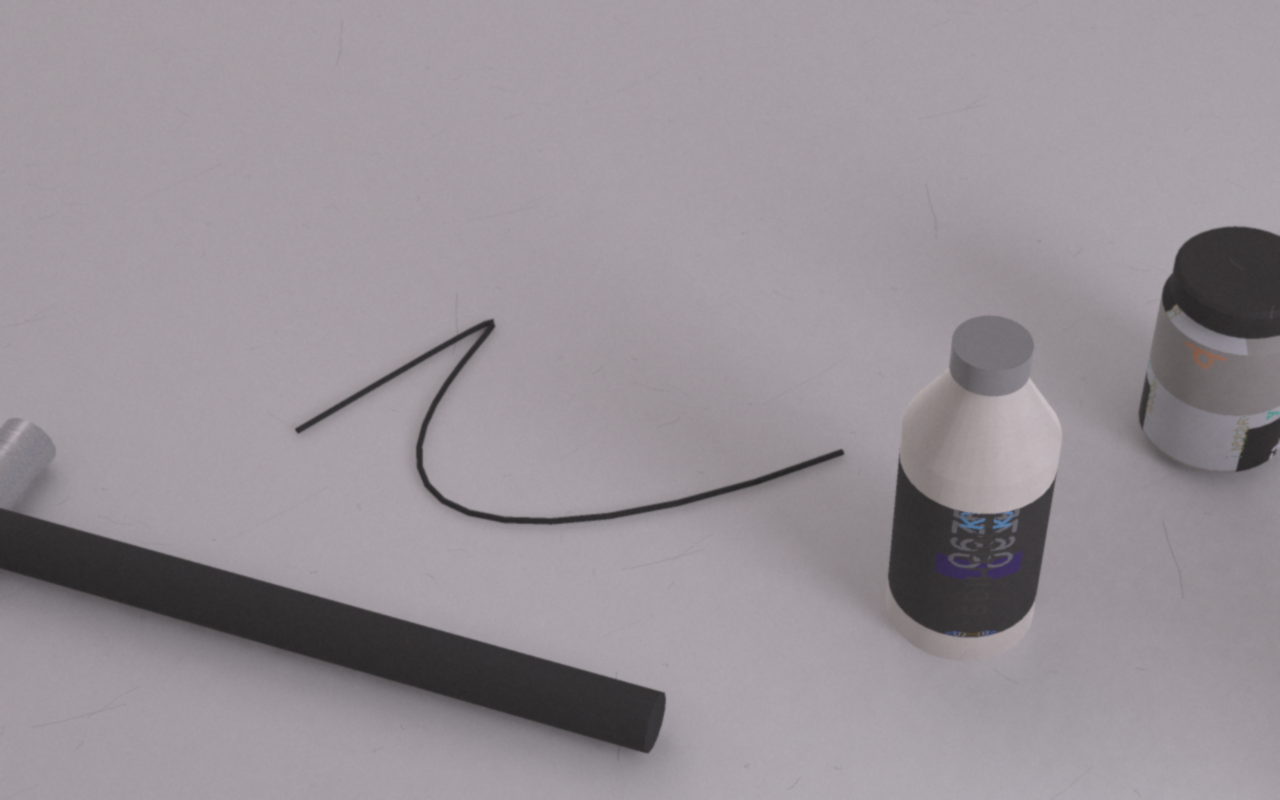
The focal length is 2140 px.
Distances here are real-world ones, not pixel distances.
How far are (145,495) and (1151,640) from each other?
1.432 ft

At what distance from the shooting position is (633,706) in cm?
82.3

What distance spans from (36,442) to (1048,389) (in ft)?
1.492

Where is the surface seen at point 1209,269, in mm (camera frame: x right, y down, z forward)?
(238, -54, 892)

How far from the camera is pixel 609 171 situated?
3.616 feet

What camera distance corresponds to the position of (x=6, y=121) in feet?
3.752

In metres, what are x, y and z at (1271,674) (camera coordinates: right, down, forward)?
(0.254, 0.110, 0.859)

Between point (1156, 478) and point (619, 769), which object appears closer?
point (619, 769)

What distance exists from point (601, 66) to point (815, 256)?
0.640 feet

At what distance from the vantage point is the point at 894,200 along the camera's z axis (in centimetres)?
108.0

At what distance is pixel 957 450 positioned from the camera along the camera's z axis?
795 mm

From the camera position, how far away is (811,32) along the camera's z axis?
118.8cm

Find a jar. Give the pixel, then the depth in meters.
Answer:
[1217, 354], 0.887 meters

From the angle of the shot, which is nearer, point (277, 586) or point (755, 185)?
point (277, 586)

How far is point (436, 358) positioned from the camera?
1003mm

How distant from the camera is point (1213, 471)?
0.931 m

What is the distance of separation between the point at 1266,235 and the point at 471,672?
0.382 m

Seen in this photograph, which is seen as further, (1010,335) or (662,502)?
(662,502)
